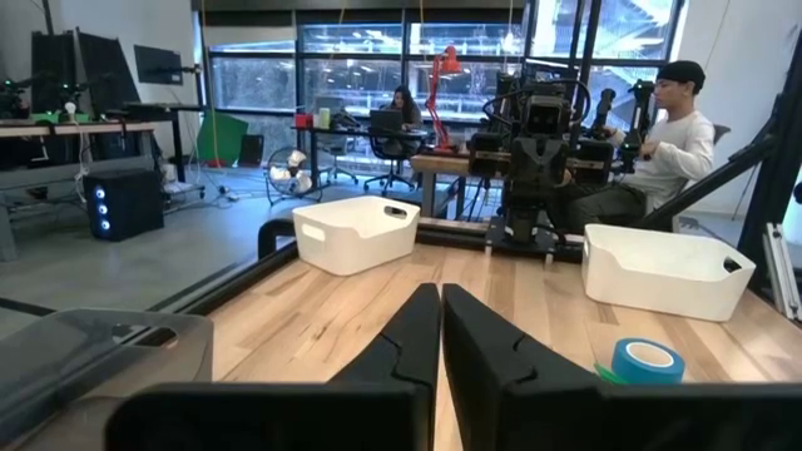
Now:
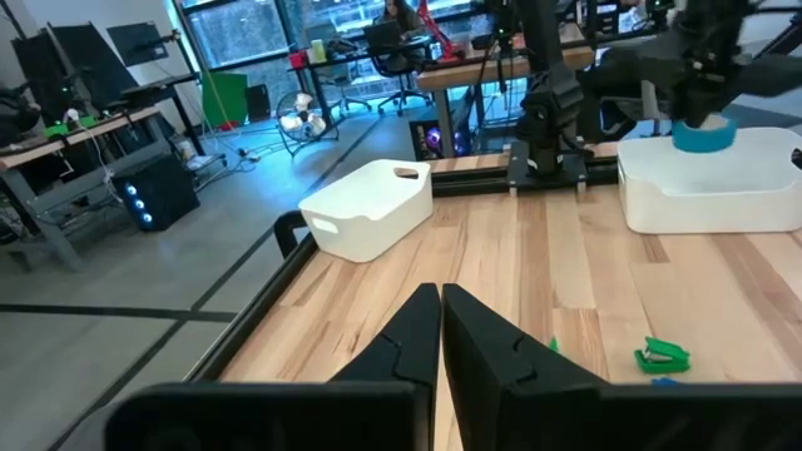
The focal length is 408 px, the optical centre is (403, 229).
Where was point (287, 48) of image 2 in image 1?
[295, 109]
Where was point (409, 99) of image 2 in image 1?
[395, 183]
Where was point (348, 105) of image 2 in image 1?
[337, 175]
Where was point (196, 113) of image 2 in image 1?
[190, 142]
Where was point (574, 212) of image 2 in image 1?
[540, 276]
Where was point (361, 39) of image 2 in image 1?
[364, 120]
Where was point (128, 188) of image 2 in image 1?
[97, 191]
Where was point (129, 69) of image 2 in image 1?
[139, 86]
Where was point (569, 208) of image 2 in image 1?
[536, 272]
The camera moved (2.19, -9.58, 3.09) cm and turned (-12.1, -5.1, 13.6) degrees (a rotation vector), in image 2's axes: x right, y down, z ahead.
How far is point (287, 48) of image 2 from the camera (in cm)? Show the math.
Same point in image 1: (295, 109)
Lens distortion: small
With the camera's turn undone = (295, 109) rotated by (12.1, 5.1, -13.6) degrees = (289, 40)
Parallax in y = 40 - 48 = -8 px, too small to triangulate
Depth by eye ≈ 487.0 cm
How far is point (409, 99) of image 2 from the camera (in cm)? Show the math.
Same point in image 1: (395, 183)
Lens distortion: small
With the camera's turn undone = (395, 183) rotated by (12.1, 5.1, -13.6) degrees = (410, 92)
Parallax in y = 92 - 99 = -7 px, too small to triangulate
Depth by eye ≈ 495.8 cm
